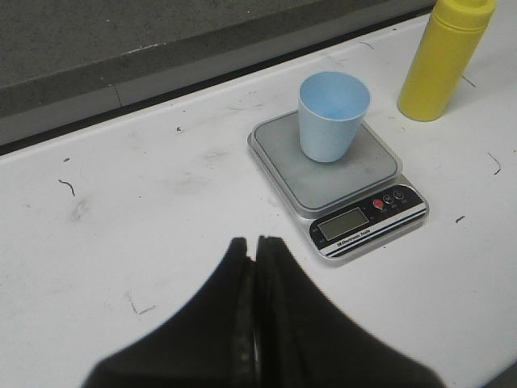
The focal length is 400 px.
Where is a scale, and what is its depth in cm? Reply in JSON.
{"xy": [352, 204], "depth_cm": 44.7}
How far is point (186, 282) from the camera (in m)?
0.41
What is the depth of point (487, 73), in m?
0.63
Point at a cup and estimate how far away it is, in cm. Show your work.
Position in the image: (333, 99)
Edge pixels: (334, 72), (334, 161)
Apparent span = 161 - 72 = 89 px
Actual span ~ 9.9 cm
Depth = focal length * actual span / apparent span = 400 * 9.9 / 89 = 44.5 cm
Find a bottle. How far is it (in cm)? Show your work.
Position in the image: (458, 22)
Edge pixels: (420, 44), (466, 65)
Apparent span = sqrt((466 - 420)**2 + (65 - 44)**2) = 51 px
Actual span ~ 6.1 cm
Depth = focal length * actual span / apparent span = 400 * 6.1 / 51 = 47.8 cm
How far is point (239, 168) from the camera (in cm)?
50.6
